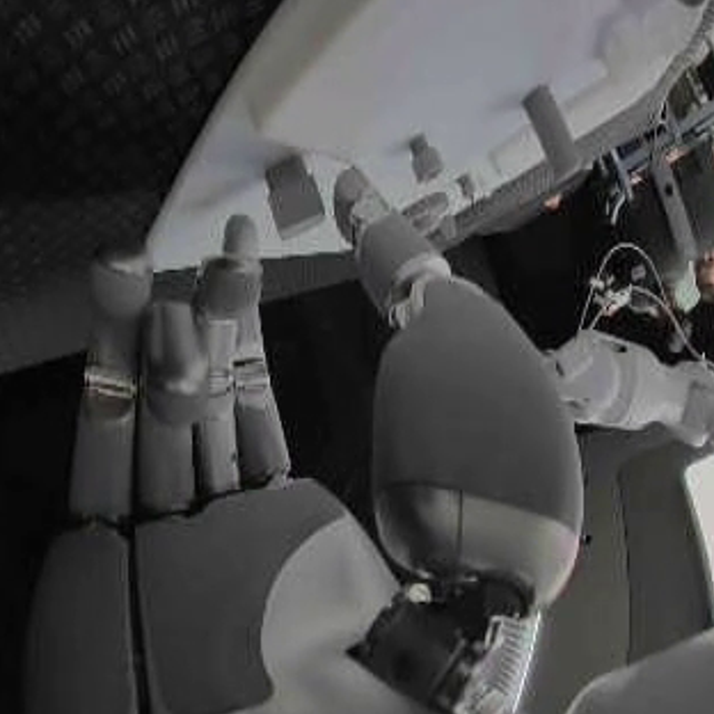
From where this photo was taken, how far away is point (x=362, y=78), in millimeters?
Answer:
Maybe 70 mm.
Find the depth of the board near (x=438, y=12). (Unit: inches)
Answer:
I'd estimate 2 in.
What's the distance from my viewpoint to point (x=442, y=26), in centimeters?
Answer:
It's 6 cm away.
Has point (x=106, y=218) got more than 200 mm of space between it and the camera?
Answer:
No.
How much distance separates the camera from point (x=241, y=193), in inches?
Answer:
5 in or so.
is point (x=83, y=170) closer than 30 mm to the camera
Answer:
No.
